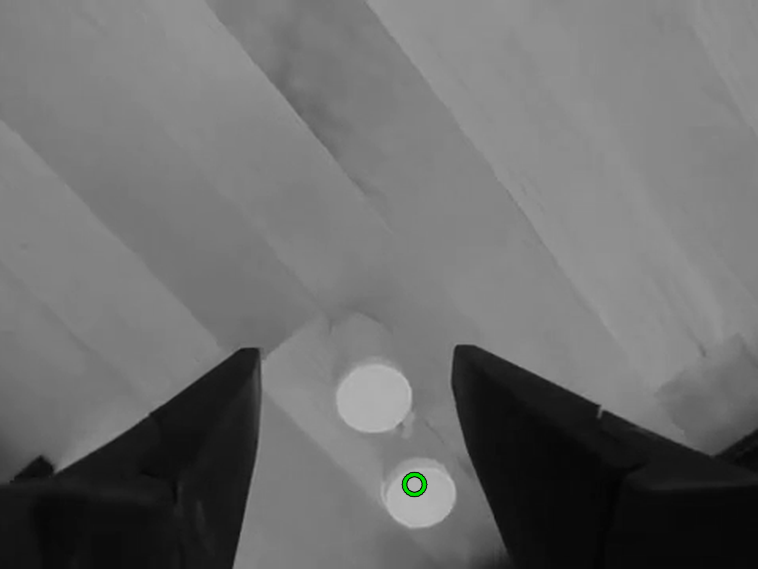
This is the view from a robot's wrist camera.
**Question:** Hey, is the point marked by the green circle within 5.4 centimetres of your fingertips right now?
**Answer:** No.

